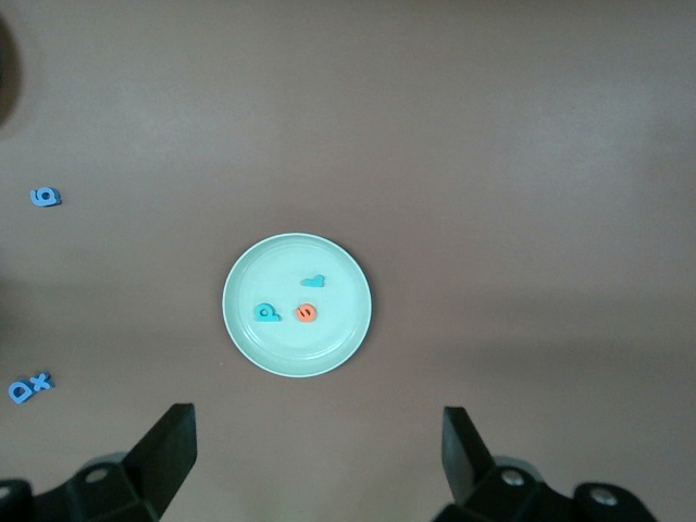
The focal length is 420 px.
How far into the scene is the spot at pixel x=17, y=296, counting from the camera? [centimeters] A rough figure will do. Just the number.
59
How far into the scene is the green plate located at x=272, y=265, counting from the camera? [centimeters] A rough figure will do. Just the number.
57
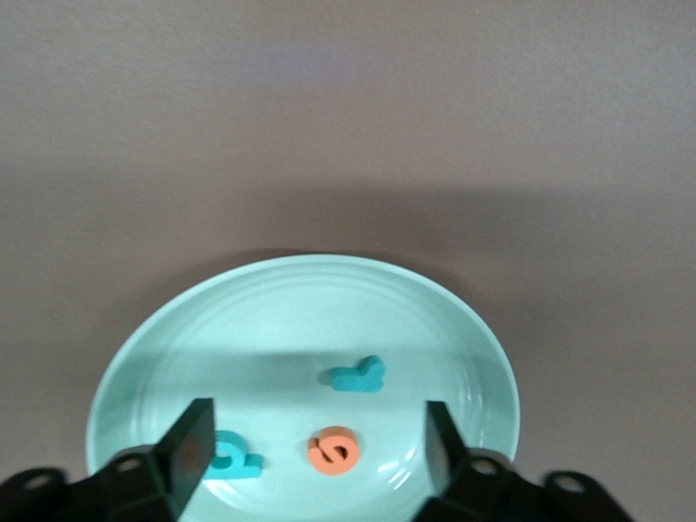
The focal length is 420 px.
How far into the scene is the green plate located at x=467, y=347, counting from the camera? [centimeters] A rough figure will do. Just the number.
20
How far into the scene is the spot at pixel x=660, y=69, counting from the camera? [centimeters] A rough figure will do. Just the number.
19
